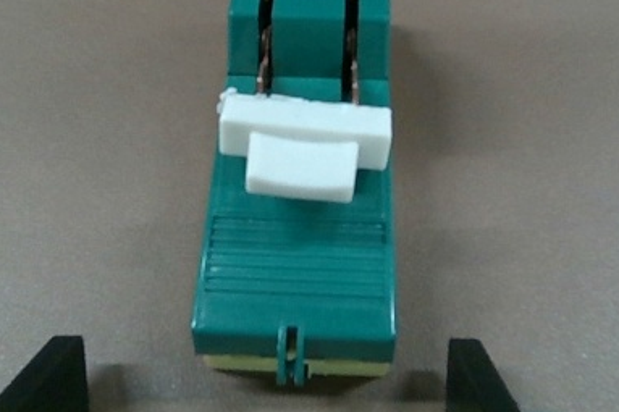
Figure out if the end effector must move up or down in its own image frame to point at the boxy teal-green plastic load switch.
Up.

